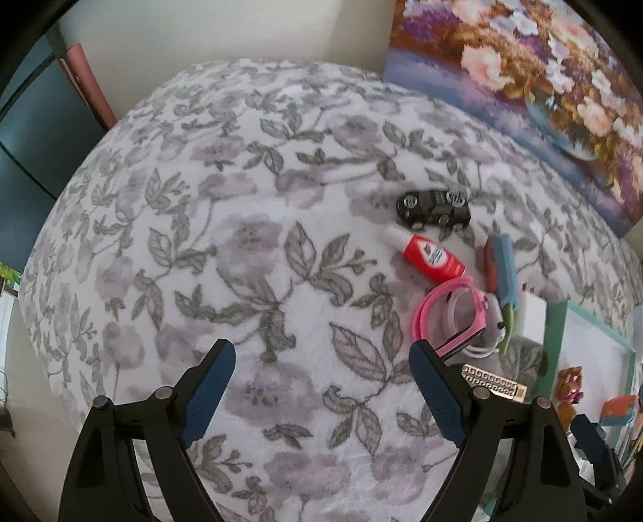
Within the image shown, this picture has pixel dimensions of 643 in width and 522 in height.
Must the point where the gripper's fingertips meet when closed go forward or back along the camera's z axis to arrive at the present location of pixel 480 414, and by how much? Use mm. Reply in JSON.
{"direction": "back", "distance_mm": 73}

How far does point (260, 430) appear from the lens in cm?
15.8

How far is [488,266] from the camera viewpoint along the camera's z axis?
0.18 m

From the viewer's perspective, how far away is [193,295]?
0.636ft

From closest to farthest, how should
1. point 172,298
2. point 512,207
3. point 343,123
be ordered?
point 172,298, point 512,207, point 343,123

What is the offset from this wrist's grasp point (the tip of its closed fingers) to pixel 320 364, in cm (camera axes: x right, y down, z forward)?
(0.0, 3.1, 4.5)

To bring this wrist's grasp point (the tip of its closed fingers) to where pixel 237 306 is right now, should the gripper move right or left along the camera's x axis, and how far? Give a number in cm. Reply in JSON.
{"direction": "left", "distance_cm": 6.6}

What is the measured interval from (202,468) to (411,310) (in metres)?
0.22

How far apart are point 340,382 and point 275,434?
0.07 metres

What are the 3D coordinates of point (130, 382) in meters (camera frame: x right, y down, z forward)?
(-0.180, 0.102, 0.166)

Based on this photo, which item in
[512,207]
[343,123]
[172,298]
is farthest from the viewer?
[343,123]

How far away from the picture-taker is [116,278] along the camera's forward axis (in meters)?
0.20

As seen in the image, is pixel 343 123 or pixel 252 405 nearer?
pixel 252 405

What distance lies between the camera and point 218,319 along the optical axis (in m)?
0.19

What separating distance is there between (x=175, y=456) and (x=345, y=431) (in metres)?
0.14

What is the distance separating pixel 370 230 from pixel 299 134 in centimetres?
15.1

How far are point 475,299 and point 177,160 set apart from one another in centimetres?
35.2

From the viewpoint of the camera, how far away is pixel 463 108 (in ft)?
0.90

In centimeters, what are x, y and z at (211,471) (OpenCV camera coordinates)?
(-9.2, 16.4, 14.3)

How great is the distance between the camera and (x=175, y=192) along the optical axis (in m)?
0.23

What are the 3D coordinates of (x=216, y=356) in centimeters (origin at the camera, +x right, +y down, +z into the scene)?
(-4.3, 3.4, 9.2)

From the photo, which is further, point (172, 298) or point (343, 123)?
point (343, 123)

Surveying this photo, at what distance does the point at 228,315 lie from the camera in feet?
0.62

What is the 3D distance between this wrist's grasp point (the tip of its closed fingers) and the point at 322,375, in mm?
57

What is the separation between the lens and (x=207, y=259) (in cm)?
20.5

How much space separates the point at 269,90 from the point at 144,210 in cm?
25.6

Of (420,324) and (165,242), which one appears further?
(165,242)
